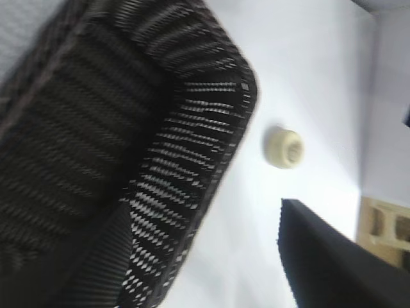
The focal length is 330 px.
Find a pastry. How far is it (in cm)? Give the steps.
Pixel: (283, 146)
Opposite edges: (285, 129), (285, 168)
Size in pixels = 168 - 129 = 39 px
Real size ~ 6.2 cm
Distance from the camera = focal length * real size / size in pixels = 330 * 6.2 / 39 = 52.5 cm
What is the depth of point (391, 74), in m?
0.758
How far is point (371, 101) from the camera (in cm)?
75.5
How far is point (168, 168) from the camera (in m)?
0.359
